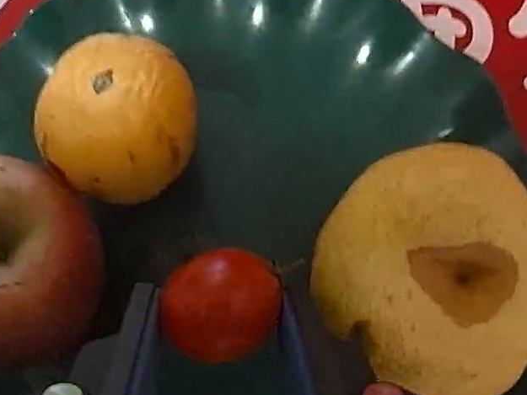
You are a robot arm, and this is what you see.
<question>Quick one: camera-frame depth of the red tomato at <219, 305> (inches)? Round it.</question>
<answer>Roughly 4 inches from the viewpoint.</answer>
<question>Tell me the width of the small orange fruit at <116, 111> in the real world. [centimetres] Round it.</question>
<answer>The small orange fruit at <116, 111>: about 5 centimetres.</answer>
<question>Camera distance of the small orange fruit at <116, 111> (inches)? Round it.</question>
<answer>Around 6 inches.</answer>
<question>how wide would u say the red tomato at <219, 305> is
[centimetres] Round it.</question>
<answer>Around 3 centimetres, I'd say.</answer>
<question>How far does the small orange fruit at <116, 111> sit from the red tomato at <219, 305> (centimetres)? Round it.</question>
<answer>About 6 centimetres, straight-line.</answer>
